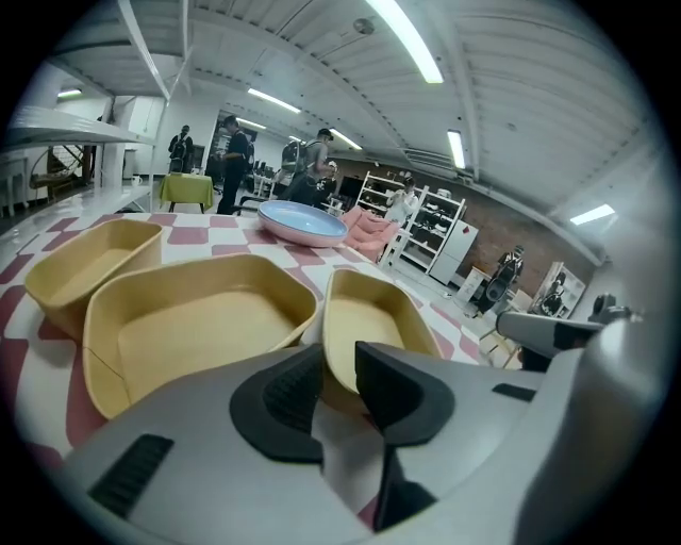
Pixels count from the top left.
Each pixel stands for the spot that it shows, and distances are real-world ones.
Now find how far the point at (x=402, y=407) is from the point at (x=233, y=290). ~186 mm
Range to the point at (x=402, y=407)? ~59 mm
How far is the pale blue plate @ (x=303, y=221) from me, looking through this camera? ~484 mm
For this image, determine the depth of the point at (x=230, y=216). ~374 mm
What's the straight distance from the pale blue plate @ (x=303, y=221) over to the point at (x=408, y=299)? ~390 mm
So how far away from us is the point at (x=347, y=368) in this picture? ~139 mm
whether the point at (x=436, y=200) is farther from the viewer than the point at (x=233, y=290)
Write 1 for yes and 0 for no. 1
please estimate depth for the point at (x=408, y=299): ~208 mm
